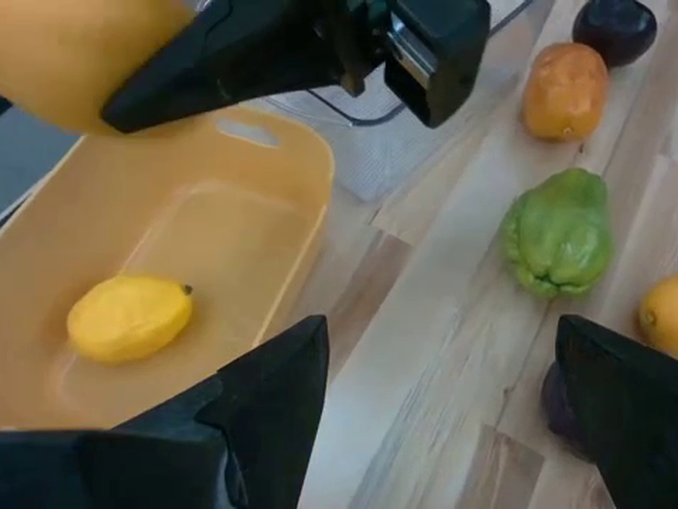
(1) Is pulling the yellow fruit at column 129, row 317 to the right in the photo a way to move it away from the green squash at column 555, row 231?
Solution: No
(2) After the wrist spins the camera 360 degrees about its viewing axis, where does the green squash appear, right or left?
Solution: Right
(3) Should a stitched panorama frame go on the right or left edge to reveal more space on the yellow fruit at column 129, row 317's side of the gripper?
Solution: Left
